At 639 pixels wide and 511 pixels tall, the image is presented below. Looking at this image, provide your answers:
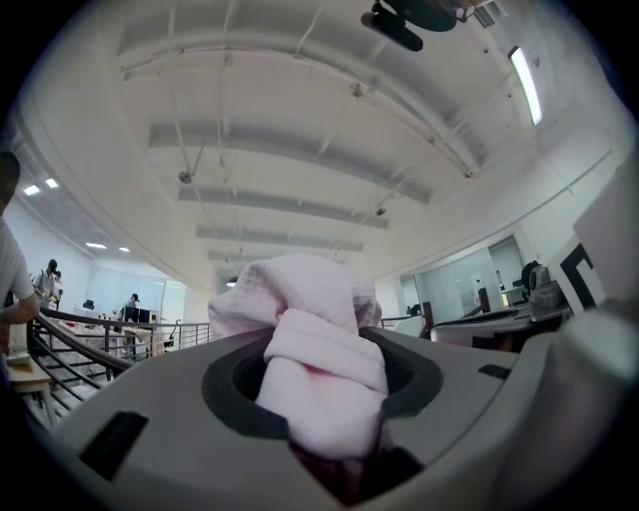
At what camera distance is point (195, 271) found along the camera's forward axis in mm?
3799

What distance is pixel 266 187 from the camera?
287.4 centimetres

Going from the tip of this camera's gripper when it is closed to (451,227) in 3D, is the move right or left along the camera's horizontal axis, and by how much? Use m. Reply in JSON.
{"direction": "right", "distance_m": 3.004}

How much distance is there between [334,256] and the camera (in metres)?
5.729

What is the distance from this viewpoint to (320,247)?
505.9cm

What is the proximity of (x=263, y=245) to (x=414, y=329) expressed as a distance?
189.55 inches

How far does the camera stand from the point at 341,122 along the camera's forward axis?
1.719 metres

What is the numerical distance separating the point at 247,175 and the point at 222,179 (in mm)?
534

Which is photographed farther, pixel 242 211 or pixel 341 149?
pixel 242 211

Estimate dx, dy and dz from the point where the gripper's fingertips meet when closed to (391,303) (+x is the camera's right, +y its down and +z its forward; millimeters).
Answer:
(2218, 1556, 4168)

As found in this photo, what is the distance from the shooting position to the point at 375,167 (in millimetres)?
2491

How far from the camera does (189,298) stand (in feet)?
12.326

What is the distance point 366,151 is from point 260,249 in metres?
4.209

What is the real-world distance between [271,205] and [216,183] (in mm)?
1262

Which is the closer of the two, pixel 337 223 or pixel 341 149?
pixel 341 149

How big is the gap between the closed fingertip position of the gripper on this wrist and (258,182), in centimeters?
324.7

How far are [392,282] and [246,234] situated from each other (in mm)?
4742

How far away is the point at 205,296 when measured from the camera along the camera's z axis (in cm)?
478.2

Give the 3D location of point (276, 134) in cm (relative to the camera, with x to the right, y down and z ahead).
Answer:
(-64.8, -173.3, 180.9)

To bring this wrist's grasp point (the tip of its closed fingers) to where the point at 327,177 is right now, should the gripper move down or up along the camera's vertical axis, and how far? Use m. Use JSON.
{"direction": "up", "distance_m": 1.532}

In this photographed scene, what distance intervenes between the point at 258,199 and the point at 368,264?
411.0 centimetres

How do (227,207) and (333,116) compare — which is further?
(227,207)

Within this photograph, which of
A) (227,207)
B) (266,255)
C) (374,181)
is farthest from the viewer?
(266,255)

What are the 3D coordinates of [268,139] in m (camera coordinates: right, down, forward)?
(-0.783, -1.700, 1.863)

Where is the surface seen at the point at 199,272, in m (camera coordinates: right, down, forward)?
(-3.910, 0.665, 4.044)

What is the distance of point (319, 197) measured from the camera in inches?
129.21

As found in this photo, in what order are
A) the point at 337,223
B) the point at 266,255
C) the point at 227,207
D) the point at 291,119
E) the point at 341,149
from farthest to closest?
the point at 266,255, the point at 337,223, the point at 227,207, the point at 341,149, the point at 291,119
